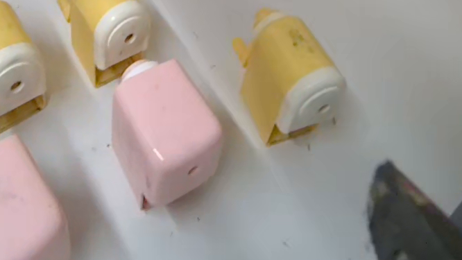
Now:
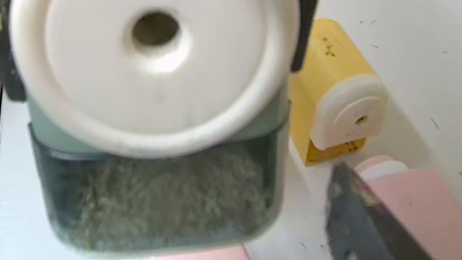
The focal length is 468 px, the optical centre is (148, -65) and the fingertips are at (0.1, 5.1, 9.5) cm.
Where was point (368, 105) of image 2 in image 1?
[133, 23]
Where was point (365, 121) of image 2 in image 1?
[131, 38]
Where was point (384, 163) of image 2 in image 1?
[142, 64]
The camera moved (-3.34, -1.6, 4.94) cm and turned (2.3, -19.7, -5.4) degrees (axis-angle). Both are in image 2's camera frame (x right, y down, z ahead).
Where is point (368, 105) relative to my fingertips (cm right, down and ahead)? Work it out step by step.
In image 1: (133, 23)
Lens distortion: small
With the camera's turn undone = (133, 23) rotated by (-2.3, 19.7, 5.4) degrees = (289, 53)
Shift in x = 289 − 368 = -79 px
Pixels from centre = 289 − 148 = 141 px
Depth = (focal length × move right − pixels from centre × move ahead) / shift = (468 × (-3.34) − 141 × 4.94) / (-79) = (-1563.12 − 696.54) / (-79) = -2259.66 / (-79) = 28.6 cm
Right of the camera ≈ 13.4 cm
Down from the camera ≈ 9.7 cm
Offset = (right, down, depth) − fingertips = (13.4, 9.7, 28.6) − (0.1, 5.1, 9.5) = (13.3, 4.6, 19.1) cm
Would closing now pinch that exact spot? no
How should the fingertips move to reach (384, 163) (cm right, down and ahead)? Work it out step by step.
In image 1: (142, 64)
Lens distortion: small
With the camera's turn undone = (142, 64) rotated by (-2.3, 19.7, 5.4) degrees = (295, 99)
Shift in x = 295 − 384 = -89 px
Pixels from centre = 295 − 148 = 147 px
Depth = (focal length × move right − pixels from centre × move ahead) / shift = (468 × (-3.34) − 147 × 4.94) / (-89) = (-1563.12 − 726.18) / (-89) = -2289.3 / (-89) = 25.7 cm
Right of the camera ≈ 12.9 cm
Down from the camera ≈ 11.7 cm
Offset = (right, down, depth) − fingertips = (12.9, 11.7, 25.7) − (0.1, 5.1, 9.5) = (12.8, 6.6, 16.2) cm
Would closing now pinch that exact spot? no
